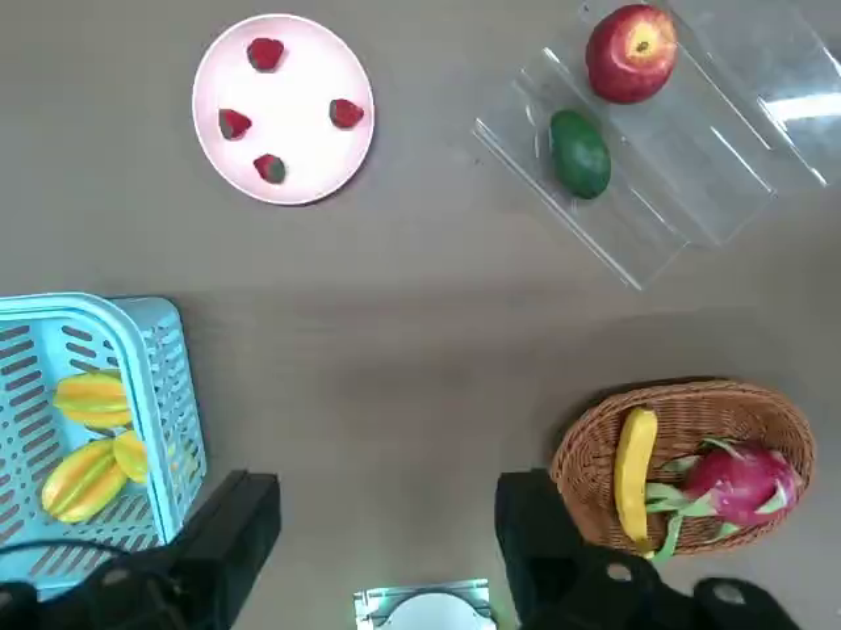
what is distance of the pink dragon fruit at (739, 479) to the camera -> 617 mm
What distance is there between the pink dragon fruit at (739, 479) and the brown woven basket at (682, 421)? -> 94 mm
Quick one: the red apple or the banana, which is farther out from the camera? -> the banana
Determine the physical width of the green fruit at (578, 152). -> 61 mm
